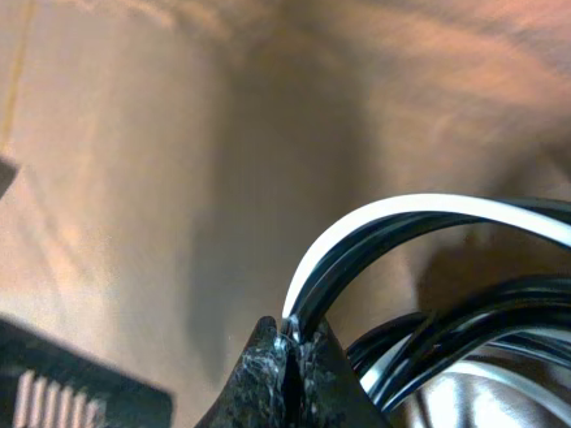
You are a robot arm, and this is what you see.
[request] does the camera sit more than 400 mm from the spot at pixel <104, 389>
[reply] no
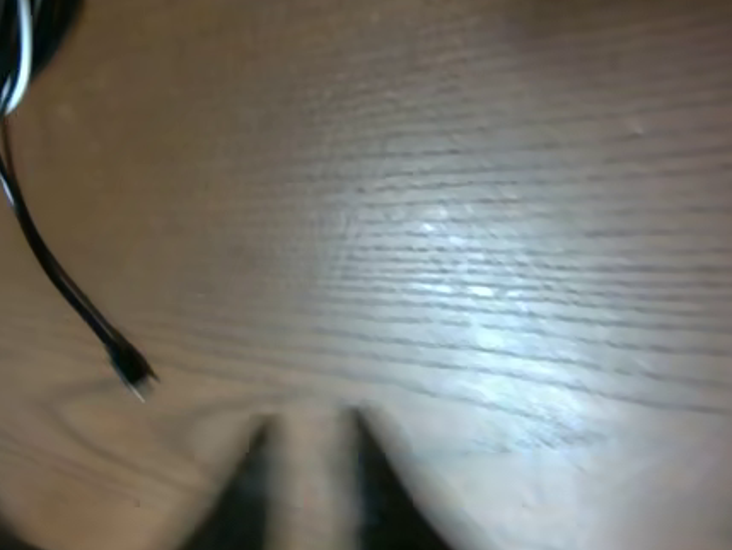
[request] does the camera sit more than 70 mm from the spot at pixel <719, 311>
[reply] yes
